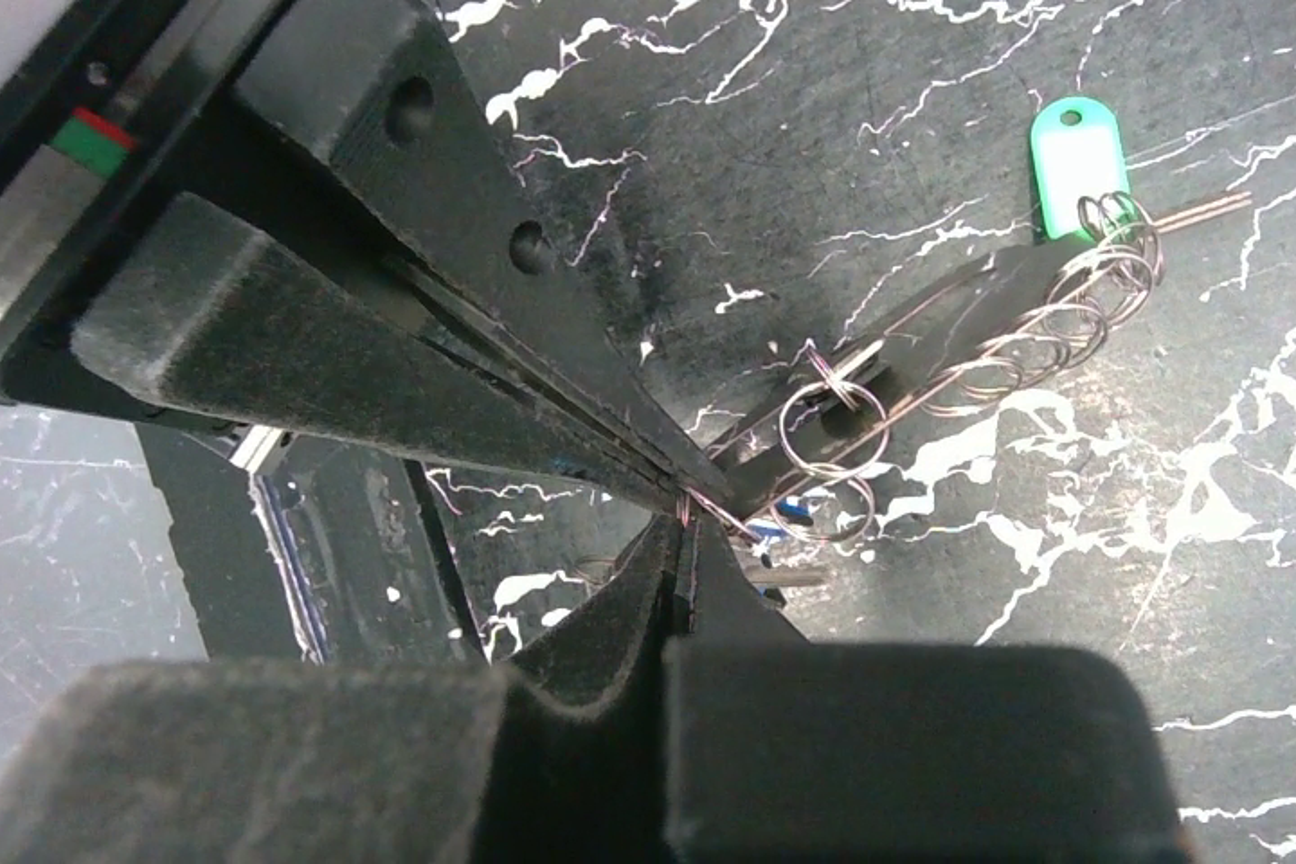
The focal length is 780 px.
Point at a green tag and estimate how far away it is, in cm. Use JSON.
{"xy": [1075, 134], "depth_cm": 21.6}
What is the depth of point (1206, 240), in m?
0.213
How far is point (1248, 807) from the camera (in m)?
0.222
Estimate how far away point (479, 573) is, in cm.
28.4
